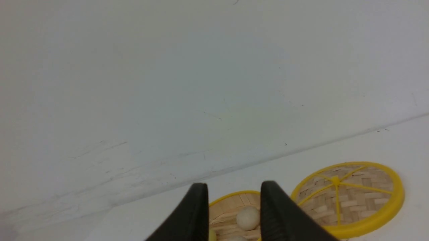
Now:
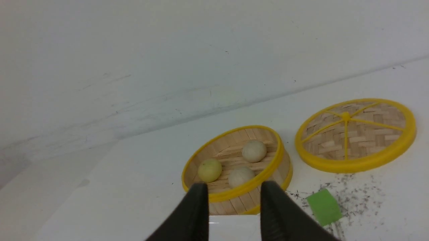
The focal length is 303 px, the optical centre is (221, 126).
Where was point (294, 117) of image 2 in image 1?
[287, 180]
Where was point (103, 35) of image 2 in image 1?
[101, 106]
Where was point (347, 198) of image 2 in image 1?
out of view
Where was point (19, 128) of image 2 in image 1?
[10, 197]
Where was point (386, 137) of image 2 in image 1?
[376, 201]
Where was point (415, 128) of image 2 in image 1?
[402, 191]
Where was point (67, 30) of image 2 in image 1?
[67, 102]
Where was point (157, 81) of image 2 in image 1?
[152, 148]
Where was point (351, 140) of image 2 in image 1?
[342, 204]
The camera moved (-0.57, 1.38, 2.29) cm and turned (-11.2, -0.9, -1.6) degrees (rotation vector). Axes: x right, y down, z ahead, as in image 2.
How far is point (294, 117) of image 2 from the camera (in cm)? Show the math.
Same point in image 1: (287, 180)
Lens distortion: small
With the camera's turn undone = (287, 180) rotated by (11.2, 0.9, 1.6) degrees = (290, 122)
Disparity in y = 122 − 117 = 5 px, too small to triangulate
Estimated depth ≈ 77.5 cm
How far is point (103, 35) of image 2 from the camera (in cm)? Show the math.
Same point in image 1: (101, 106)
Lens distortion: small
With the camera's turn undone = (101, 106) rotated by (11.2, 0.9, 1.6) degrees = (104, 42)
Disparity in y = 42 − 35 = 7 px, too small to triangulate
Estimated depth ≈ 97.8 cm
